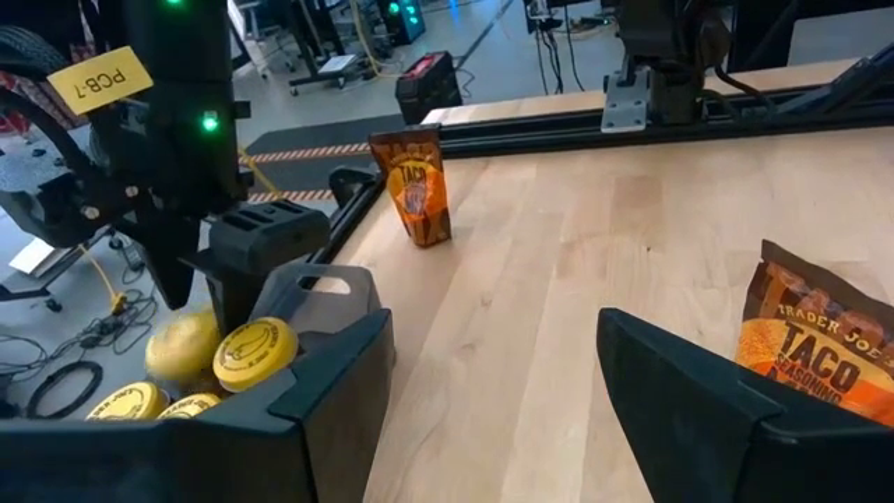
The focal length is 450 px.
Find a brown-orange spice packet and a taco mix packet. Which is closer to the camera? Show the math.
Brown-orange spice packet: at (408, 148), depth ≈ 44.4 cm
Taco mix packet: at (817, 329), depth ≈ 20.7 cm
Compare the depths: 20.7 < 44.4
Closer to the camera: taco mix packet
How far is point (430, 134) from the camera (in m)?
0.428
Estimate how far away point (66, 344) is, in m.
2.146
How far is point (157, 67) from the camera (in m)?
0.222
